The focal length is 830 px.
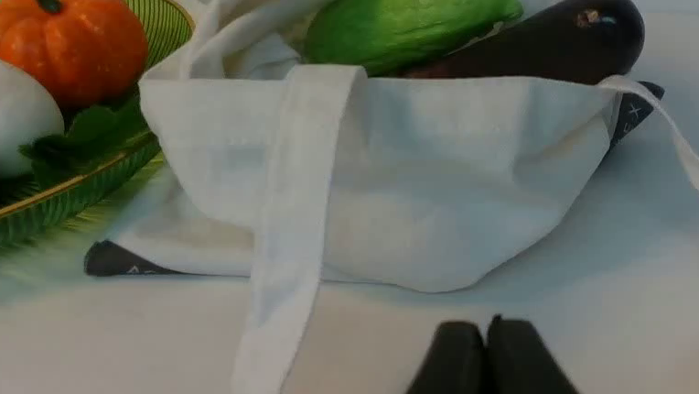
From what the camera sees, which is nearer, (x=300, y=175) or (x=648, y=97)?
(x=300, y=175)

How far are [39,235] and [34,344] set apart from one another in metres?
0.068

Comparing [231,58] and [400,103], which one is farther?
[231,58]

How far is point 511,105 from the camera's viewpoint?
307 millimetres

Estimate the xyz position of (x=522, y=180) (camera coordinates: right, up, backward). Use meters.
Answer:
(0.069, 0.006, -0.326)

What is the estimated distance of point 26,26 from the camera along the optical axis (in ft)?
1.415

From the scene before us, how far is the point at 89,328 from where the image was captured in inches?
13.86

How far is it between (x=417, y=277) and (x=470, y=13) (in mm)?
142

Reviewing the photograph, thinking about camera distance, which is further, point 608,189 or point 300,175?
point 608,189

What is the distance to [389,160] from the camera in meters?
0.315

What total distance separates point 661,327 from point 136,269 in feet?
0.733

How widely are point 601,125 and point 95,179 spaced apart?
22.6cm

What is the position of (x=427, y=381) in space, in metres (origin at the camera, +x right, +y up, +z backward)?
(0.009, -0.022, -0.098)

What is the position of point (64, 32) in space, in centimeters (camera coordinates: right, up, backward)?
(-14.2, 8.3, -43.3)

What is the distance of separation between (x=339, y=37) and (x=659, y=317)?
20.9 centimetres

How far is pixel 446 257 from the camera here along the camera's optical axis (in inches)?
13.39

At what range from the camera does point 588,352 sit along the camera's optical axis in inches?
12.73

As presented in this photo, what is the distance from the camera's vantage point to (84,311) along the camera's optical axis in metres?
0.360

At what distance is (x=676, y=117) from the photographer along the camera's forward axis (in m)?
0.449

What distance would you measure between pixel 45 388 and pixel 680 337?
0.246 m

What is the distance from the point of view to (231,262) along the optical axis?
364 mm
